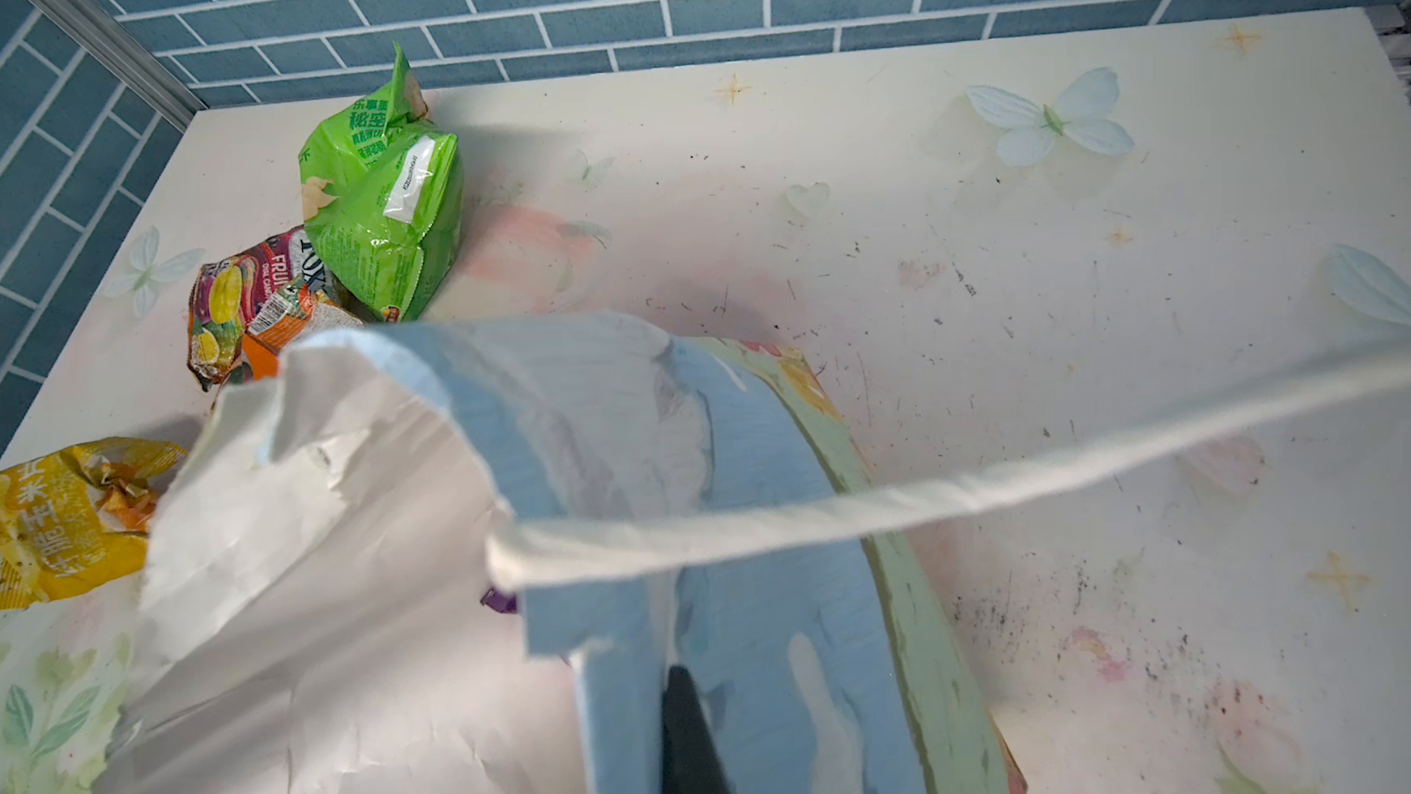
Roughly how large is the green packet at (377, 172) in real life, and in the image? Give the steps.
True span ≈ 15.3 cm
Edge pixels: (325, 120), (456, 251)
Span in pixels = √((456 - 325)² + (251 - 120)²) = 185 px
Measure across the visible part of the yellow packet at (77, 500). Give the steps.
True span ≈ 9.4 cm
Edge pixels: (61, 450), (105, 582)
Span in pixels = √((105 - 61)² + (582 - 450)²) = 139 px
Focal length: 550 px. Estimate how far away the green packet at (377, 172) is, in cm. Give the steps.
Distance from the camera = focal length × true span / span in pixels = 550 × 15.3 / 185 = 45.5 cm
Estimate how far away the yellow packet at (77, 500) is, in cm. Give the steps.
Distance from the camera = focal length × true span / span in pixels = 550 × 9.4 / 139 = 37.2 cm
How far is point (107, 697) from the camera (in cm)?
39.4
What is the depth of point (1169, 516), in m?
0.308
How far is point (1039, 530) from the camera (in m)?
0.318
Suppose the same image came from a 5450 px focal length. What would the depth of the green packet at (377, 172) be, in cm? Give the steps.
Distance from the camera = focal length × true span / span in pixels = 5450 × 15.3 / 185 = 450.7 cm
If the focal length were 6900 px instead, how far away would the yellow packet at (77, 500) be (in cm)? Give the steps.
Distance from the camera = focal length × true span / span in pixels = 6900 × 9.4 / 139 = 466.6 cm
